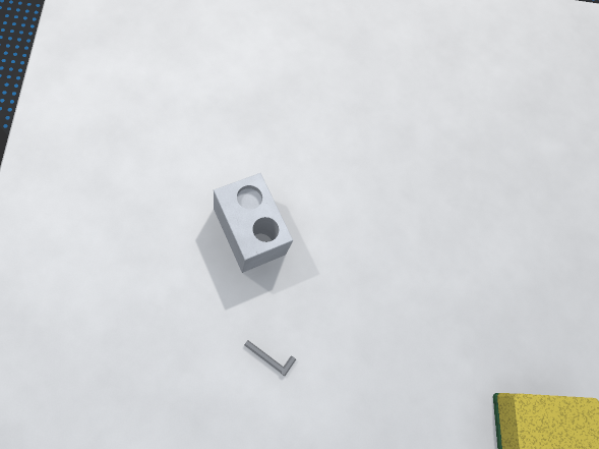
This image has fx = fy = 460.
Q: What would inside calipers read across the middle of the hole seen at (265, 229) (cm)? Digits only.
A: 2.2
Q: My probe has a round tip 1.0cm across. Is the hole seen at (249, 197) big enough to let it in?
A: Yes.
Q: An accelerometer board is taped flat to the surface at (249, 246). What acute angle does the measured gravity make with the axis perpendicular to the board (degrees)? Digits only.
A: 0
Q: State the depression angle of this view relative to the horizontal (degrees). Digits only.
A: 68
